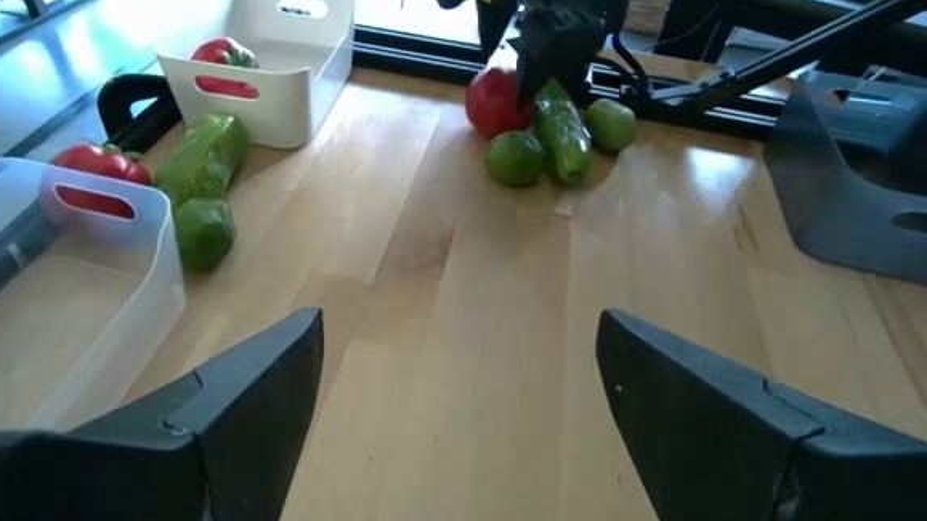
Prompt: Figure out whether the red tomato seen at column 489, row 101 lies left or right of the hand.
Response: right

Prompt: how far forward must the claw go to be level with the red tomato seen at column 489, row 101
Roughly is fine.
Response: roughly 41 centimeters

